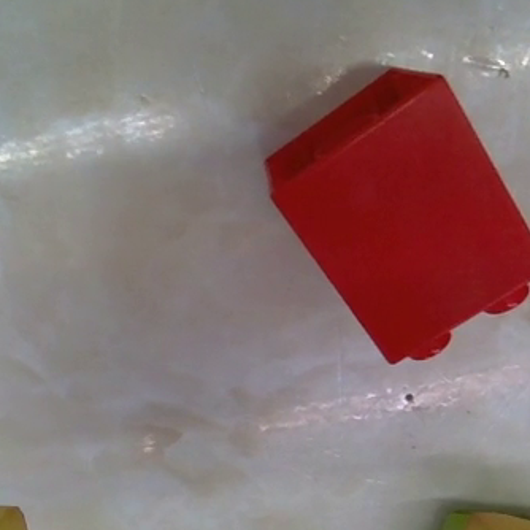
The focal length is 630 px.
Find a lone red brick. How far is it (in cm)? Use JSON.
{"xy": [407, 215], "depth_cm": 10.1}
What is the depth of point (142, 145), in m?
0.13
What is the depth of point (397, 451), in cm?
15.7
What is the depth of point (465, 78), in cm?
12.2
